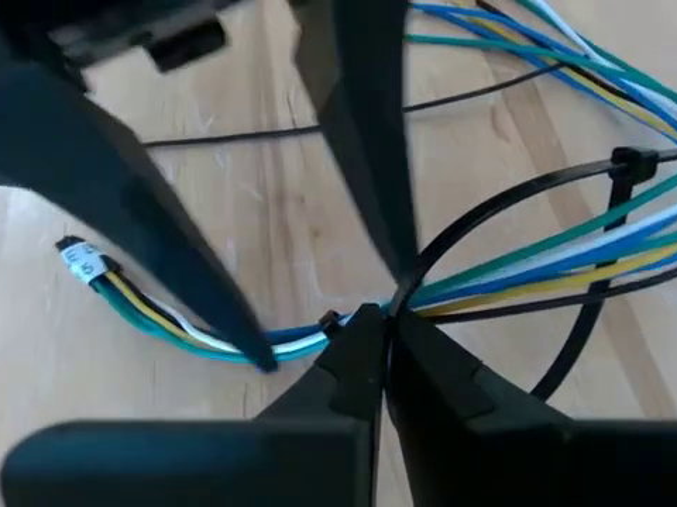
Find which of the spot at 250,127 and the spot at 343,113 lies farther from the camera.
spot at 250,127
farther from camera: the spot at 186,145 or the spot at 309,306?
spot at 186,145
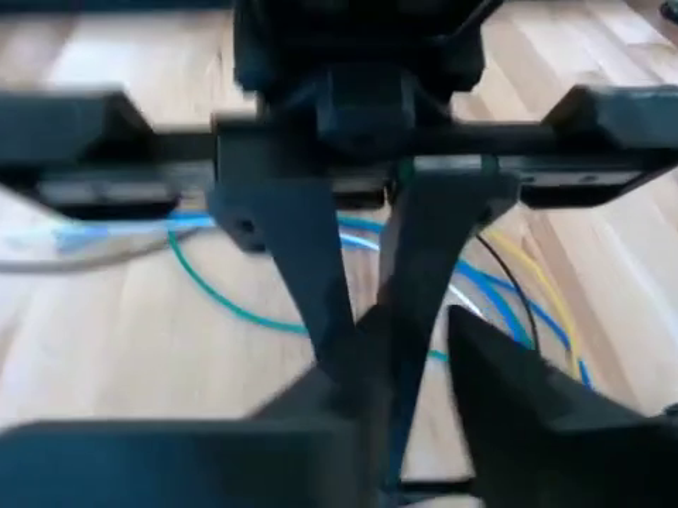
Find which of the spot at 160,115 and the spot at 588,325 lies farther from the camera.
spot at 160,115
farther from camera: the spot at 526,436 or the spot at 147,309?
spot at 147,309
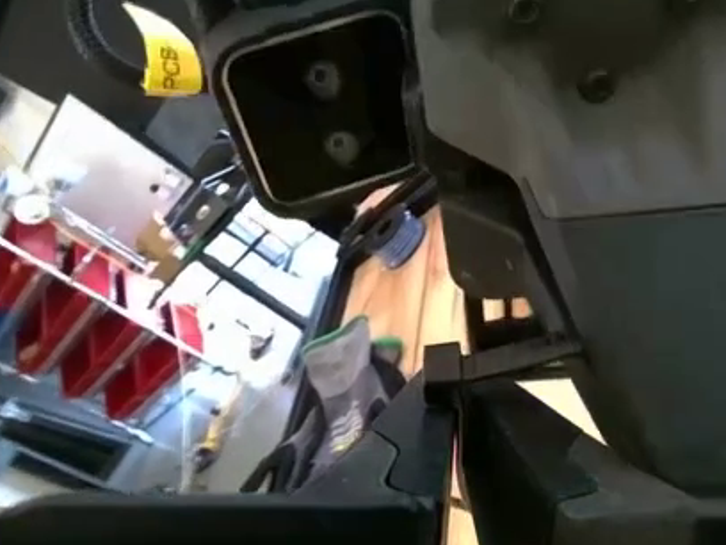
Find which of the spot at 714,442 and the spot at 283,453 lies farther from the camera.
spot at 283,453
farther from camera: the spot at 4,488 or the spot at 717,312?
spot at 4,488
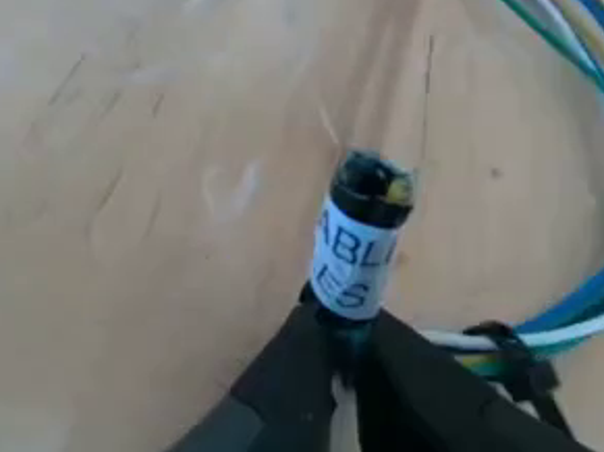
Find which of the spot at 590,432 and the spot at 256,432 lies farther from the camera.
spot at 590,432
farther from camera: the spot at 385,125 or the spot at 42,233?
spot at 385,125
